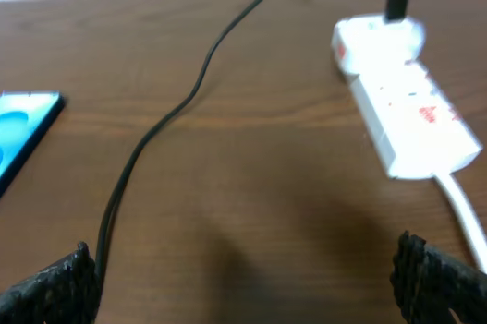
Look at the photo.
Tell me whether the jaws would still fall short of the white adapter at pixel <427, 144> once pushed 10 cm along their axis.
Yes

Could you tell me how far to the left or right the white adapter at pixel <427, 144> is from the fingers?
13 cm to the right

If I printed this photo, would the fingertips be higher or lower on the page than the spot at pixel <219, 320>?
Higher

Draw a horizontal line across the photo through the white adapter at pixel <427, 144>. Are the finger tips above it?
No

